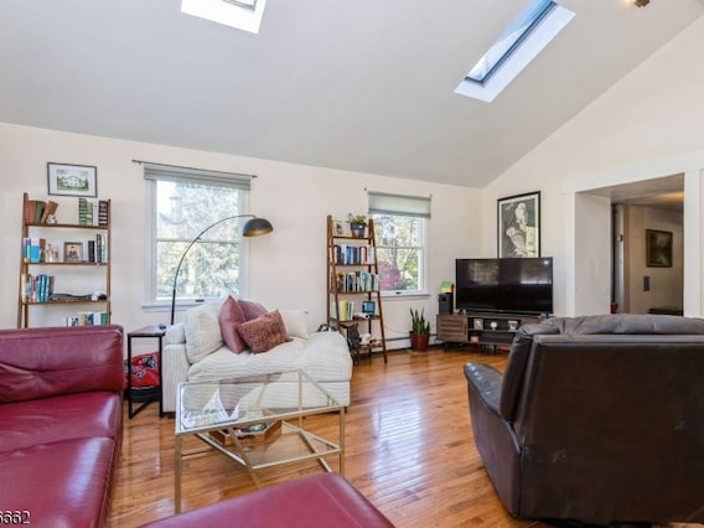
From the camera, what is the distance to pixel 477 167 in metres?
5.00

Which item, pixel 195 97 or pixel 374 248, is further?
pixel 374 248

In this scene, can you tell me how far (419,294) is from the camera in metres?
5.09

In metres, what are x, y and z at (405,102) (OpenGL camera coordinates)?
(0.53, 1.60, -3.65)

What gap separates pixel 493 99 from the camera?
12.6ft

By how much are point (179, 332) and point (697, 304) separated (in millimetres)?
4535

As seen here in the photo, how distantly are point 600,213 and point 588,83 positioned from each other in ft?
5.25

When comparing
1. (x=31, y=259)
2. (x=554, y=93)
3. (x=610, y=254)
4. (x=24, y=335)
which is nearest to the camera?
(x=24, y=335)

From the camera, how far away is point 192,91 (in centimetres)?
311

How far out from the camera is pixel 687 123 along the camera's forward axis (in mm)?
3421

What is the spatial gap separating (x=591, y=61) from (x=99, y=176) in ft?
15.8

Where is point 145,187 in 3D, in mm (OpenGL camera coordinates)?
(-1971, 729, -3592)

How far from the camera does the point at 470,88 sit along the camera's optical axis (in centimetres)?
375

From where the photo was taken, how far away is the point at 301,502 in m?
1.05

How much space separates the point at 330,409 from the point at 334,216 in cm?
298

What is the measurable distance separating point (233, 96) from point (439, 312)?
360 cm

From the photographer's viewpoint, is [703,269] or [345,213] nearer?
[703,269]

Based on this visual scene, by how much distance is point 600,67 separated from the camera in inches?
146

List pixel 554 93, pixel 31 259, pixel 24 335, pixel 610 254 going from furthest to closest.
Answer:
pixel 610 254
pixel 554 93
pixel 31 259
pixel 24 335

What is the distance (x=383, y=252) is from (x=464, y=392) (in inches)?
86.7

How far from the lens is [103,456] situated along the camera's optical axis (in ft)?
4.40

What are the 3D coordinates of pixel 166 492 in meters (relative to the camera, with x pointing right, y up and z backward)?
(-0.90, -1.11, -1.83)

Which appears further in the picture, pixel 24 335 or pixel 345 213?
pixel 345 213
